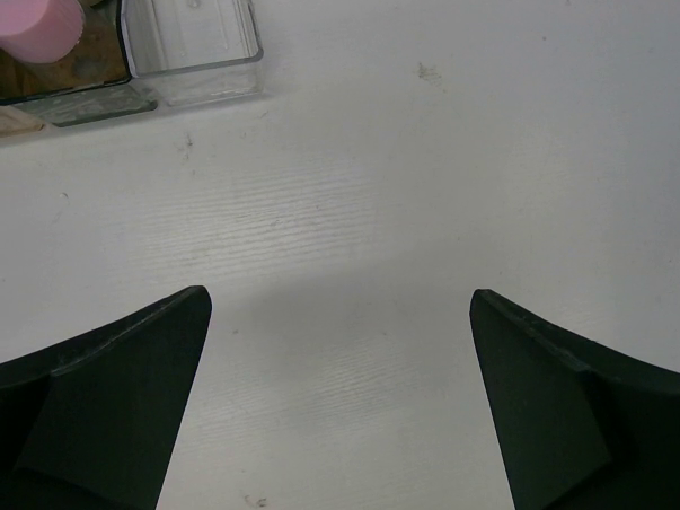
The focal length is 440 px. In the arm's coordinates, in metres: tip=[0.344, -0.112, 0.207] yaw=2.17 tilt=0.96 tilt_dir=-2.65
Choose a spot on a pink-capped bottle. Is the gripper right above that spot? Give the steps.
Pink-capped bottle: pixel (34, 19)
Going straight down, the gripper lands at: (311, 286)
Error right in the image ~ -0.146 m
Error up in the image ~ 0.136 m
Image right, in the arm's axes = (cos(yaw), sin(yaw)) = (cos(2.17), sin(2.17)) = (-0.564, 0.826)
Image up, in the arm's axes = (-sin(yaw), cos(yaw)) = (-0.826, -0.564)
Move = error right * image right + error up * image up = -0.146 * (-0.564, 0.826) + 0.136 * (-0.826, -0.564) = (-0.030, -0.197) m
Target = tip + move = (0.344, -0.112) + (-0.030, -0.197) = (0.314, -0.309) m
Length of the move = sqrt((-0.030)**2 + (-0.197)**2) = 0.199 m
Lined up (within 0.02 m)? 0.199 >= 0.02, so no
